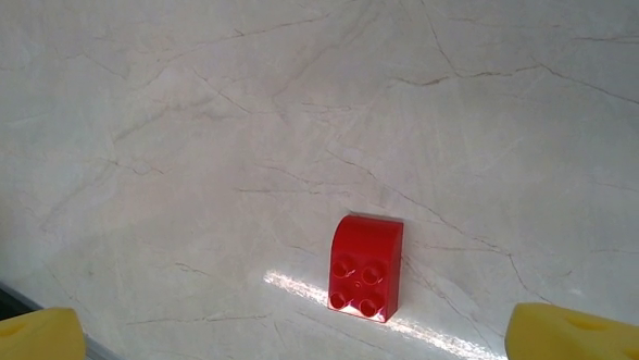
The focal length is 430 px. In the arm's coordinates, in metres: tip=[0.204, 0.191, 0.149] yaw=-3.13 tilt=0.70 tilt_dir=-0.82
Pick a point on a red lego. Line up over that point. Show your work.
Red lego: pixel (367, 244)
Spot straight below the gripper: (430, 244)
Error right in the image ≈ -0.027 m
Error up in the image ≈ 0.000 m
Image right, in the arm's axes = (cos(yaw), sin(yaw)) = (cos(-3.13), sin(-3.13)) = (-1.000, -0.012)
Image up, in the arm's axes = (-sin(yaw), cos(yaw)) = (0.012, -1.000)
Move = error right × image right + error up × image up = -0.027 × (-1.000, -0.012) + 0.000 × (0.012, -1.000) = (0.027, 0.000) m
Target = tip + move = (0.204, 0.191) + (0.027, 0.000) = (0.231, 0.191) m
Length of the move = √(0.027² + 0.000²) = 0.027 m
Lined up before the move (within 0.02 m)? 0.027 ≥ 0.02, so no
